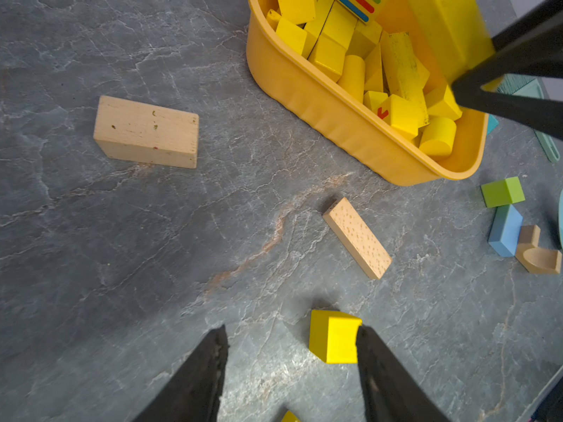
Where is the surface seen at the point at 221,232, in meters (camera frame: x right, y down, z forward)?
(-0.047, 0.016, 0.191)

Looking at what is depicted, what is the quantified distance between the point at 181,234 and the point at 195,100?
0.107 meters

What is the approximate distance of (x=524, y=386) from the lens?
27.6cm

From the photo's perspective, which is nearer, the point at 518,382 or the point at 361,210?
the point at 361,210

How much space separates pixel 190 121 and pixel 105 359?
0.511 feet

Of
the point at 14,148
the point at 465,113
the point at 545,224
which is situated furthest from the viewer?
the point at 545,224

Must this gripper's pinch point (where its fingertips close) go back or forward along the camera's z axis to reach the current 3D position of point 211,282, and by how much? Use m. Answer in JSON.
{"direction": "forward", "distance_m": 0.087}

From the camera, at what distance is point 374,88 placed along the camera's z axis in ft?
0.788

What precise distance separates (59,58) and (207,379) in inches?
8.96

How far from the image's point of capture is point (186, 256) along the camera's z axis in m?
0.180

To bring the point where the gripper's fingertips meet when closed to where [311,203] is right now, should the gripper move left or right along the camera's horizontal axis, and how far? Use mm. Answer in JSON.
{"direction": "right", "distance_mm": 27}

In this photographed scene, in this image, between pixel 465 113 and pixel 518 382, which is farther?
pixel 518 382

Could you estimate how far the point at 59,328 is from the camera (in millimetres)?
150

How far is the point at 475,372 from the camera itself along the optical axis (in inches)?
10.02

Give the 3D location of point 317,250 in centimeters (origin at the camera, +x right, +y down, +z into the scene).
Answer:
(3.3, 3.4, 21.6)

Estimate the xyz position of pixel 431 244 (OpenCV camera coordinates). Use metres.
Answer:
(0.170, 0.036, 0.265)

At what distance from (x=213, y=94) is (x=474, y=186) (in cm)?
33.9

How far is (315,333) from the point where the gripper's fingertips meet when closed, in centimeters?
10.7

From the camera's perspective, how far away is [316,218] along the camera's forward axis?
22.2 centimetres

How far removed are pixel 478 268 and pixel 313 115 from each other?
0.878 feet

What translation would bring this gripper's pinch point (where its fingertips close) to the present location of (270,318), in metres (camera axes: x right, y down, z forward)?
(-0.011, 0.032, 0.097)

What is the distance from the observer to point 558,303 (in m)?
0.329

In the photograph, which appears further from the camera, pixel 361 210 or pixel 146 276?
pixel 361 210

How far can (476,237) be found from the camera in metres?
0.294

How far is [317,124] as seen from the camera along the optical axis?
0.719ft

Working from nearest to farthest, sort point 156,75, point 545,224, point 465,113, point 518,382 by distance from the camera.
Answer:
point 156,75 < point 465,113 < point 518,382 < point 545,224

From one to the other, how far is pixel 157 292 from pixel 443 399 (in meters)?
0.284
